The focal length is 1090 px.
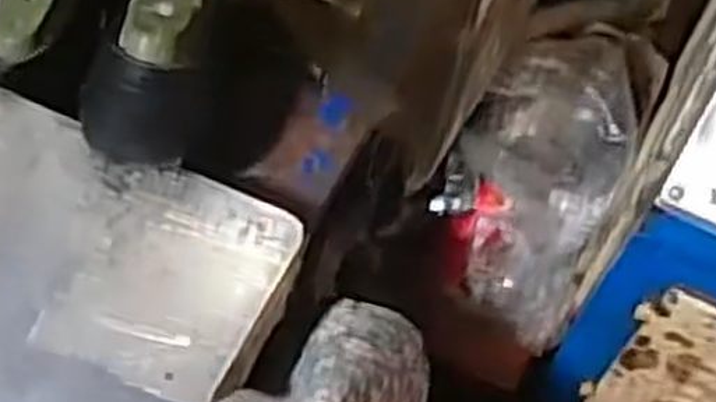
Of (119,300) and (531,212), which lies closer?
(119,300)

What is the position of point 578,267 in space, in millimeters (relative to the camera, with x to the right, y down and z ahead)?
(202, 62, 1026)

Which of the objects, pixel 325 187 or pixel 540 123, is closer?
pixel 325 187

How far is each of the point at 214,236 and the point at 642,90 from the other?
0.66 m

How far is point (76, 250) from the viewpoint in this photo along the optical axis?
0.61 m

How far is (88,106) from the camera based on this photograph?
62.3 centimetres

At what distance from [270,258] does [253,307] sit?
1.20 inches

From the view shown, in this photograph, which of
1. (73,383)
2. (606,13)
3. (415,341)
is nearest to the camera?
(73,383)

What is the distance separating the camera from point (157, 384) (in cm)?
56.7

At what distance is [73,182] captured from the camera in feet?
2.07

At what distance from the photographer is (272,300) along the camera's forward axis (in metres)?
0.61

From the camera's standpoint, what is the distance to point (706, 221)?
79.0 centimetres

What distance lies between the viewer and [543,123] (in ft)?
3.50

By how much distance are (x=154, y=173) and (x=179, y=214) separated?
3.4cm

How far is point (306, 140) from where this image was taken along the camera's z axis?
744 mm

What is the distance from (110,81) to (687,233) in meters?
0.44

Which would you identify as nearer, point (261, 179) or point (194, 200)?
point (194, 200)

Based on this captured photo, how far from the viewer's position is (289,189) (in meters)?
0.73

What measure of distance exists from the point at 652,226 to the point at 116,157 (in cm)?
41.8

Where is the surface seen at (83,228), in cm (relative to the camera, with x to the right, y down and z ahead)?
(-15.7, 1.5, 61.4)

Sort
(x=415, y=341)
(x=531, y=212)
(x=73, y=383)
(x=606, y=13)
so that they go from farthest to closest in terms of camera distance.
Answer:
(x=606, y=13), (x=531, y=212), (x=415, y=341), (x=73, y=383)

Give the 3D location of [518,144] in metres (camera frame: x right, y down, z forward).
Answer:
(0.149, -0.052, 1.042)

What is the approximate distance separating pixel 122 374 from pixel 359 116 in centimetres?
26.4
